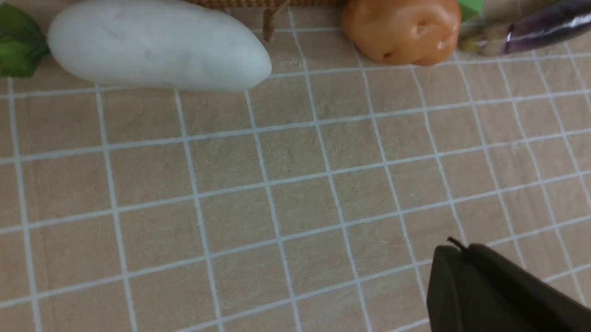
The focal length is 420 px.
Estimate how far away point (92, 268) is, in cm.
24.2
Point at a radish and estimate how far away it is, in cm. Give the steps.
Position in the image: (157, 46)
Edge pixels: (47, 38), (265, 49)
Apparent size = sqrt((265 - 47)^2 + (49 - 38)^2) = 218 px
True size ≈ 12.2 cm
Depth = focal length * true size / apparent size = 420 * 12.2 / 218 = 23.5 cm
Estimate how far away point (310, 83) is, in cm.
31.9
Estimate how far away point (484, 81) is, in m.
0.374
